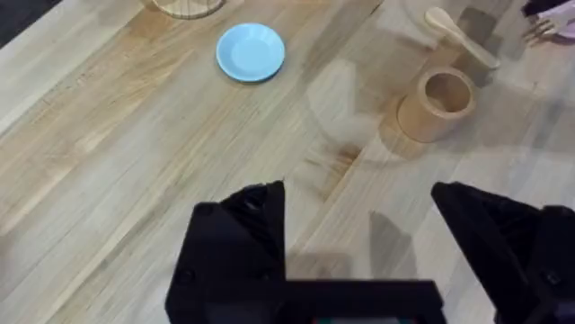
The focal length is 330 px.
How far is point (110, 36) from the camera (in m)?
0.39
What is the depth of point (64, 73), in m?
0.37
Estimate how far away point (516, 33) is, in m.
0.41
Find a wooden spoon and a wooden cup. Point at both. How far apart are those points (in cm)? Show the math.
Wooden spoon: at (437, 19), depth ≈ 40.9 cm
Wooden cup: at (446, 89), depth ≈ 34.3 cm
Offset across the image ≈ 10.5 cm
Depth offset = 40.9 - 34.3 = 6.6 cm
Total distance = sqrt(offset across the image^2 + depth offset^2) = sqrt(10.5^2 + 6.6^2) = 12.4 cm
